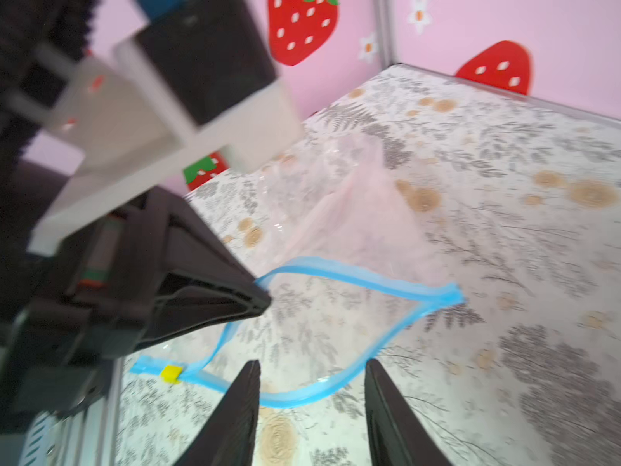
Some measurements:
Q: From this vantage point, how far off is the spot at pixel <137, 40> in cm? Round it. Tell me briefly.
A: Estimated at 6 cm.
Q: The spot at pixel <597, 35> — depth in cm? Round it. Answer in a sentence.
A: The camera is 33 cm from the spot at pixel <597, 35>.
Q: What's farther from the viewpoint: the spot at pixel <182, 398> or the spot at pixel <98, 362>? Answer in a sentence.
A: The spot at pixel <182, 398> is farther.
